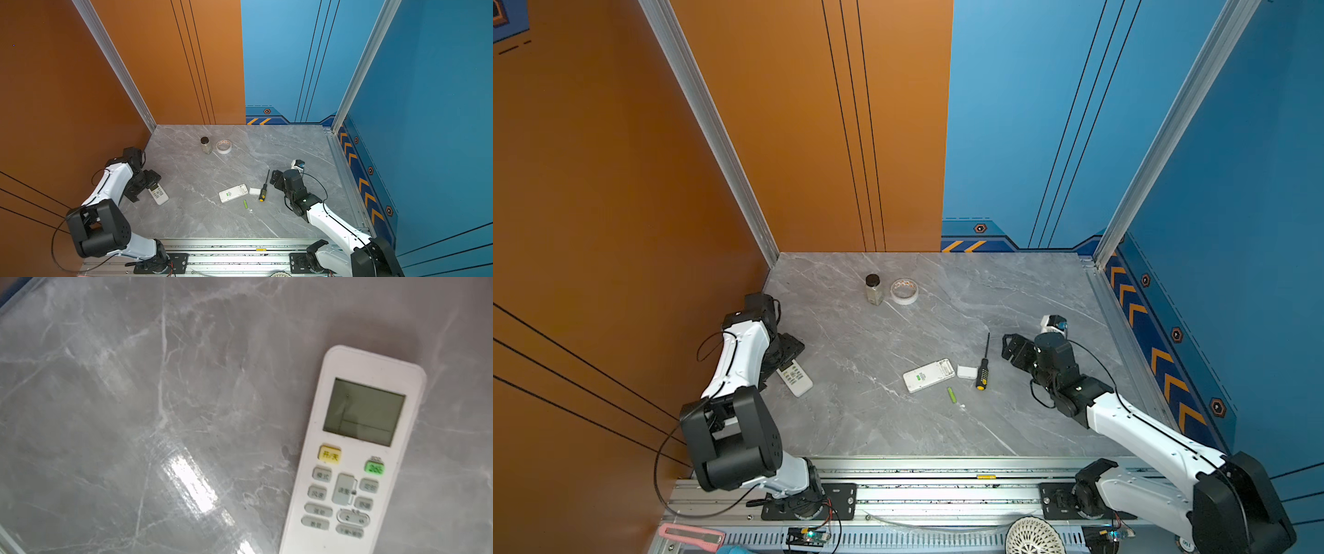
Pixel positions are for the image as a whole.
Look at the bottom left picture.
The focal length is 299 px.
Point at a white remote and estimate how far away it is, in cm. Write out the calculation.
Pixel: (351, 467)
Opposite edges: (300, 459), (395, 483)
Apparent span = √((395 − 300)² + (483 − 459)²) = 98 px
Actual span ≈ 5.5 cm
Depth = focal length × actual span / apparent span = 299 × 5.5 / 98 = 16.8 cm
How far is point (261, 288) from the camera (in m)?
0.159
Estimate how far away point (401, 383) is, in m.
0.154
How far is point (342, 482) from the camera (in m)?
0.165
